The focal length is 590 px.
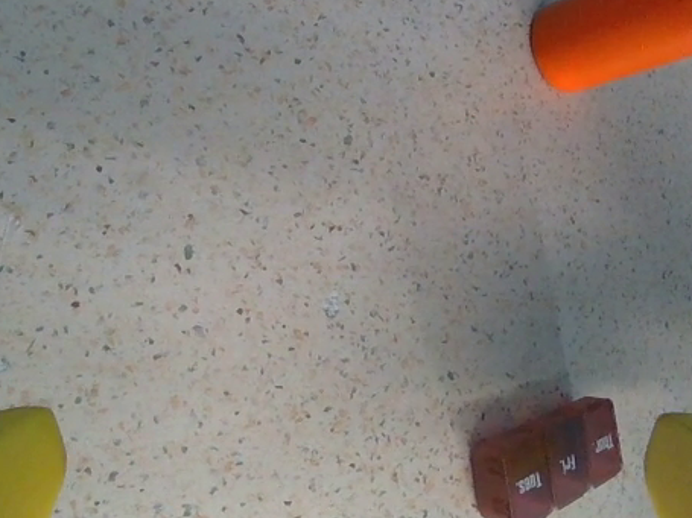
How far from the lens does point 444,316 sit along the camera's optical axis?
0.914 ft

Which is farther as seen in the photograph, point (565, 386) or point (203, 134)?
point (565, 386)

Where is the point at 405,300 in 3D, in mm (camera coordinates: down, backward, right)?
(18, -267, 26)

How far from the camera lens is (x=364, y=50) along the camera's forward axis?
0.260 m

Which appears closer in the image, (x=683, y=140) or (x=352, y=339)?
(x=352, y=339)

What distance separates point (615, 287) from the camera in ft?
1.162

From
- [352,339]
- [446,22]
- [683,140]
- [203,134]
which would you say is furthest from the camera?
[683,140]

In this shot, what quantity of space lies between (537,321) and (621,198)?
0.110m

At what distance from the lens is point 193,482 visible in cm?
21.1

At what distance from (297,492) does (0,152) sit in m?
0.160

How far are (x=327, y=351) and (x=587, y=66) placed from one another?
0.203 m

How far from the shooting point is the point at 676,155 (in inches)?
15.83

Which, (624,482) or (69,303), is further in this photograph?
(624,482)

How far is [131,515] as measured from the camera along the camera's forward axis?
0.653ft

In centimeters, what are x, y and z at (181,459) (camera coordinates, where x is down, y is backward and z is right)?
(7.0, -20.9, -5.7)

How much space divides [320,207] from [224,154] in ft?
0.149

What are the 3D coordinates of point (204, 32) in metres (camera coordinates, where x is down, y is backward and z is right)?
(-0.086, -0.219, -0.054)

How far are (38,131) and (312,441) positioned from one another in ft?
0.494

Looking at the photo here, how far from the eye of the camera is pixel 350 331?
249 mm

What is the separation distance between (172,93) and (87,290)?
0.250 feet

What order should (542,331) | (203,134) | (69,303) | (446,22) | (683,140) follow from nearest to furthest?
(69,303) → (203,134) → (446,22) → (542,331) → (683,140)

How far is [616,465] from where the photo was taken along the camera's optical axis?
12.09 inches

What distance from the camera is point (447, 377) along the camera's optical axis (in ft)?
0.912
